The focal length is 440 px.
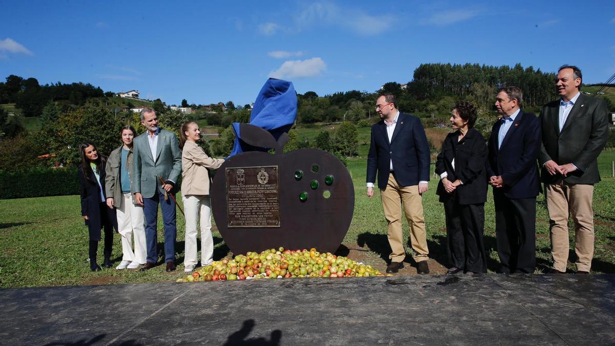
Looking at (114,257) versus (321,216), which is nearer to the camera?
(321,216)

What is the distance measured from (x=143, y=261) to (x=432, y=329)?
5.44 m

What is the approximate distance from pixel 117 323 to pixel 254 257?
3.17m

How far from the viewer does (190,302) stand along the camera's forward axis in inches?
87.1

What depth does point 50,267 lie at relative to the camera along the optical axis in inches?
263

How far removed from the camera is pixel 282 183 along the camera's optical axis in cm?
562

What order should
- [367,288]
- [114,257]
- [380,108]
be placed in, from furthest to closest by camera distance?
1. [114,257]
2. [380,108]
3. [367,288]

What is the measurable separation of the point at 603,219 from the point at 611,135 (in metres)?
49.1

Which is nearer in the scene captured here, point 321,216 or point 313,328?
point 313,328

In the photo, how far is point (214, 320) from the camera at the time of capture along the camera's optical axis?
196 cm

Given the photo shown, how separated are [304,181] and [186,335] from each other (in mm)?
3784

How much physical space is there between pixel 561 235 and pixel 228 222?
13.0ft

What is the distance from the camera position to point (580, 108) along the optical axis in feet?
14.6

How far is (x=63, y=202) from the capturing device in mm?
21797

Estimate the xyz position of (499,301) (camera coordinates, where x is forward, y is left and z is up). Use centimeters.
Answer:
(201, -89, -59)

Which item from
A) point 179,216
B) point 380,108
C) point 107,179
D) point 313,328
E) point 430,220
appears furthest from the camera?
point 179,216

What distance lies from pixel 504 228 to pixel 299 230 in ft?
7.91

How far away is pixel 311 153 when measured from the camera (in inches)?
217

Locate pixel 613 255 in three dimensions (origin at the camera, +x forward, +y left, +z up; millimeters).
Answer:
(5672, -3989, -1068)

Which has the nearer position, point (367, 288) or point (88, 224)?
point (367, 288)

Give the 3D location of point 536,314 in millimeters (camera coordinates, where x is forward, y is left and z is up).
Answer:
(1847, -973, -600)

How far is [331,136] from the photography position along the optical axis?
6397 cm

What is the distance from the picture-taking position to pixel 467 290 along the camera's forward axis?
219cm
